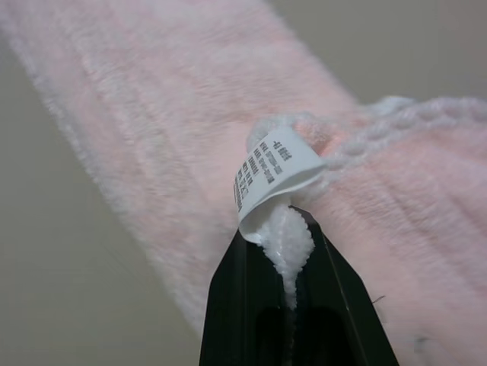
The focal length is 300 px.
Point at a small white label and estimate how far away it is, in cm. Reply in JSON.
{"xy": [281, 165], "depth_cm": 7.3}
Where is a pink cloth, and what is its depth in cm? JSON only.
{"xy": [156, 88], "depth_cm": 12.6}
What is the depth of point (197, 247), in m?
0.10
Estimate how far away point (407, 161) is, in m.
0.10
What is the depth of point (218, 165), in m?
0.11
